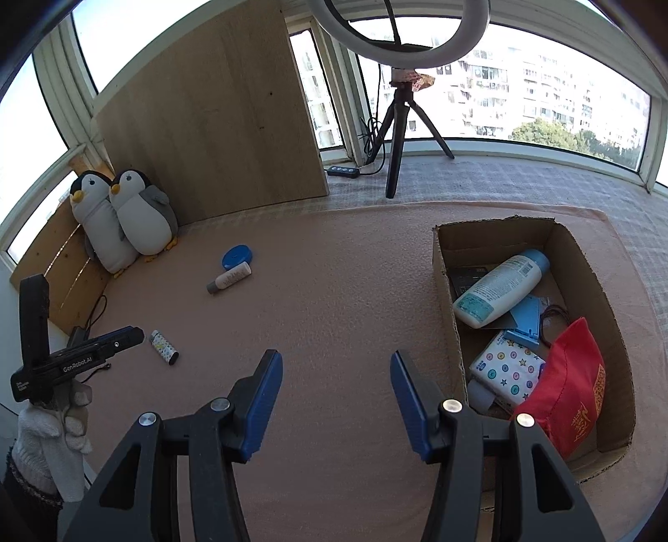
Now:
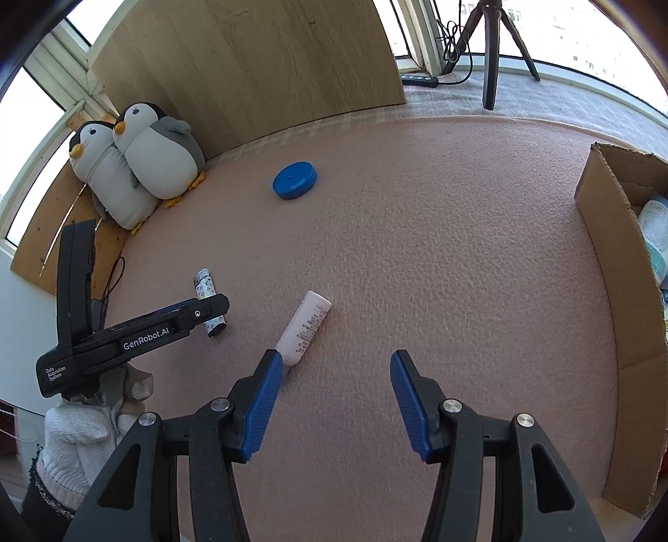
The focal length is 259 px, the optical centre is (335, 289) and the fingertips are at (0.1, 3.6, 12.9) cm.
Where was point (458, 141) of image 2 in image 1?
[352, 231]
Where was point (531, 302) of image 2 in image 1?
[372, 345]
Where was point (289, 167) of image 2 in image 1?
[234, 248]
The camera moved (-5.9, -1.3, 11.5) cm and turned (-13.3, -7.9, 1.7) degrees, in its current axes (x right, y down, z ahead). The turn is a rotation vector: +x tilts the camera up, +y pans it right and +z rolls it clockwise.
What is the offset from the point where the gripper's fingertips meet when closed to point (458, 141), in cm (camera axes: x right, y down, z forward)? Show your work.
Match in image 1: (352, 231)
Lens distortion: too large to triangulate
Depth ≈ 21.3 cm
Right of the camera ≈ 12.8 cm
Down from the camera ≈ -15.3 cm
From the fingertips = (right, down, depth) − fingertips = (12.8, -15.3, 21.3) − (0.1, 3.6, 12.9) = (12.7, -18.9, 8.4) cm
Would the fingertips close on that exact spot? no
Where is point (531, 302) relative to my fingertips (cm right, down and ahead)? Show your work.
Match in image 1: (372, 345)
Lens distortion: too large to triangulate
Depth ≈ 13.8 cm
Right of the camera ≈ 13.3 cm
Down from the camera ≈ 0.9 cm
From the fingertips = (right, down, depth) − fingertips = (13.3, 0.9, 13.8) − (0.1, 3.6, 12.9) = (13.2, -2.7, 0.9) cm
Would the fingertips close on that exact spot? no
